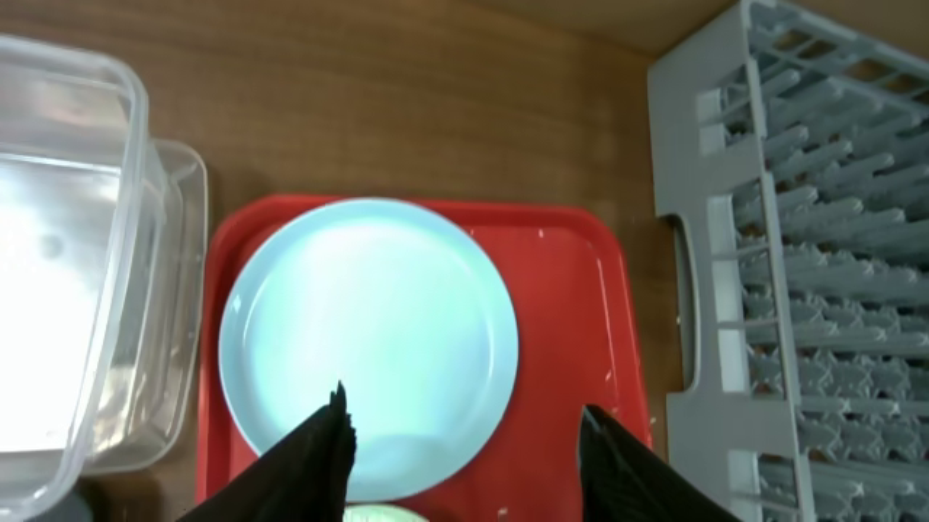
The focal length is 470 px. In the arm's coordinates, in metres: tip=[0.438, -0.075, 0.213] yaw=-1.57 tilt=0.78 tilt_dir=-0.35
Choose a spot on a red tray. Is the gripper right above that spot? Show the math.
Red tray: at (574, 319)
Where the gripper would land: (349, 402)
Offset right in the picture ≈ 0.166 m
Offset up in the picture ≈ 0.063 m
Picture right, in the arm's axes = (cos(yaw), sin(yaw)) = (cos(-1.57), sin(-1.57)) = (0.001, -1.000)
Picture up, in the arm's axes = (-sin(yaw), cos(yaw)) = (1.000, 0.001)
Move = offset right × picture right + offset up × picture up = 0.166 × (0.001, -1.000) + 0.063 × (1.000, 0.001) = (0.063, -0.166) m
Target = tip + move = (0.438, -0.075) + (0.063, -0.166) = (0.501, -0.241) m
Distance to move = √(0.063² + (-0.166)²) = 0.178 m
Lined up (within 0.02 m)? 0.178 ≥ 0.02, so no
